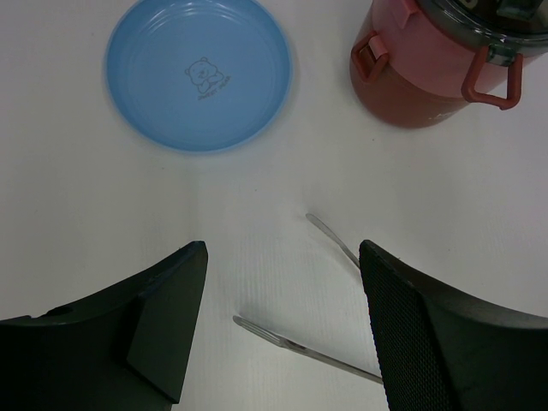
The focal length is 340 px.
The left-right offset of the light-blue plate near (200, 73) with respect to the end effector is 9.2 centimetres to the left.
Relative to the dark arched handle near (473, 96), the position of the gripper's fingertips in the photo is lower.
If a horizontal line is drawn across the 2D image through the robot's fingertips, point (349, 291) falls below it.
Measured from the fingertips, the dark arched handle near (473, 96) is 18.7 centimetres away.
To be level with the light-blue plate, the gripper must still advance 27.7 centimetres.
